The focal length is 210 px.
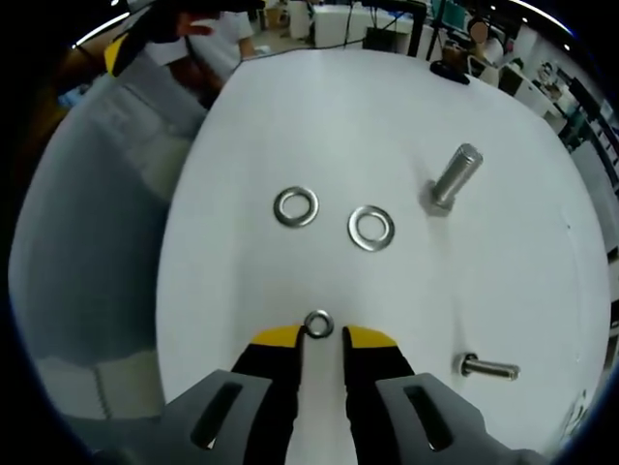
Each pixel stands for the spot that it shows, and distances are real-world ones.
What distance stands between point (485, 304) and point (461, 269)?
0.04 metres

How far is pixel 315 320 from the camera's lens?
12.6 centimetres

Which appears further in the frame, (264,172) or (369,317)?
(264,172)

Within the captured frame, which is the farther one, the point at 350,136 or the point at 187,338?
the point at 350,136

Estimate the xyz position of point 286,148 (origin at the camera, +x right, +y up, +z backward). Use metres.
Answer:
(-0.029, 0.084, -0.183)

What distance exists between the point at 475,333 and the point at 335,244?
0.450 ft

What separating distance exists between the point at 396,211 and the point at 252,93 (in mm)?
258

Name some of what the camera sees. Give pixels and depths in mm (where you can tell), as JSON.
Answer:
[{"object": "small bolt", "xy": [488, 366]}, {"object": "table", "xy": [387, 116], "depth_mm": 203}]

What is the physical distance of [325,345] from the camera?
119 mm

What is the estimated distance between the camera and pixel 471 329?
0.375 ft

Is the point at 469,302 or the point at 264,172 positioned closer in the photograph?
the point at 469,302

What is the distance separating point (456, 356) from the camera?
10.8 centimetres

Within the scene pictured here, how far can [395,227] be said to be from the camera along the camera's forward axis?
0.15m

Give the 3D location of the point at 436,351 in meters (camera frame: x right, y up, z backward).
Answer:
(0.086, -0.082, -0.112)

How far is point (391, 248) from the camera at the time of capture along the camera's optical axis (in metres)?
0.14

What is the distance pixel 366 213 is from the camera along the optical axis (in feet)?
0.50

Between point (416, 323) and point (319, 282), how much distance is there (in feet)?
0.24

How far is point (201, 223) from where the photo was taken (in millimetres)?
156
